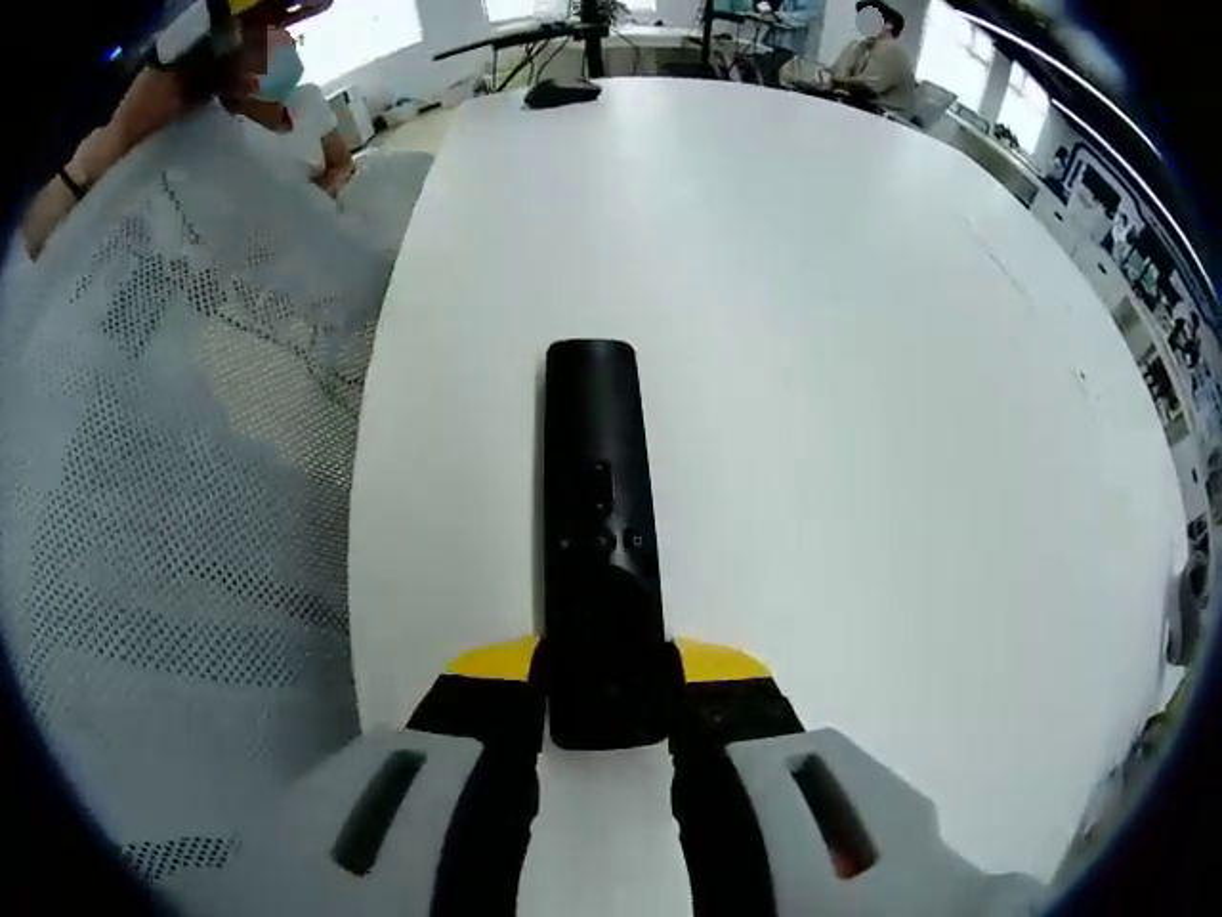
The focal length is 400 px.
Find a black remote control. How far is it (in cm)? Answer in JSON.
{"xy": [608, 667], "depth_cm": 11.0}
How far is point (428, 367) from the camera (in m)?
0.182
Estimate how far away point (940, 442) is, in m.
0.152
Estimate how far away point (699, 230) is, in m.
0.221
